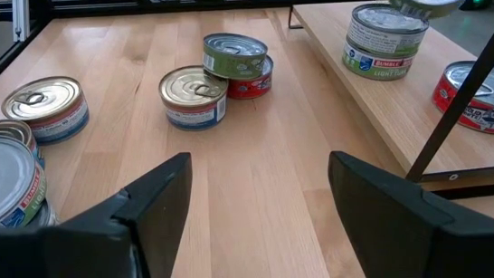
Discarding the one that sits lower in the picture, which of the red-sided can at (492, 113) or the green-labelled can at (235, 52) is kept?
Options: the red-sided can | the green-labelled can
the green-labelled can
If the wrist turned the camera toward the red-sided can at (492, 113), would it be turning left or right?
Options: left | right
right
To centre the red-sided can at (492, 113) in a zoomed-in view, which direction should the image itself be dragged, left or right?
Options: left | right
left
